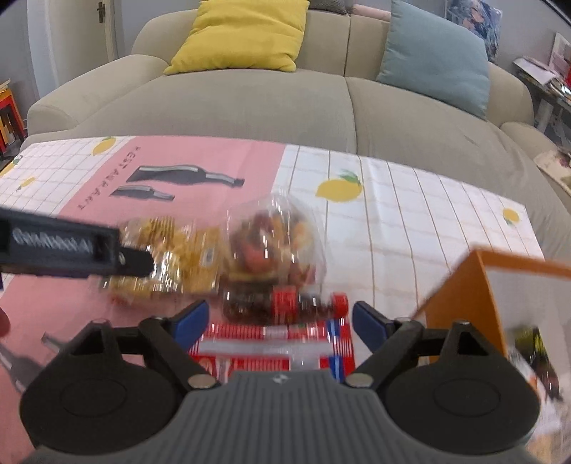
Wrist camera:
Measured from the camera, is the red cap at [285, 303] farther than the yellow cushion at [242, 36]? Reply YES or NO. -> NO
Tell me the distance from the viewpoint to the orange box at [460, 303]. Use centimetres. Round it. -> approximately 13 centimetres
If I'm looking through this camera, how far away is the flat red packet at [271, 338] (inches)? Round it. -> approximately 8 inches
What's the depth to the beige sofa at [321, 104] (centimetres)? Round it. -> approximately 56 centimetres
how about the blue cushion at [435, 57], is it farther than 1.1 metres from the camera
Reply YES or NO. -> NO
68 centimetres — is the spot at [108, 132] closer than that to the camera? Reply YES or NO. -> YES
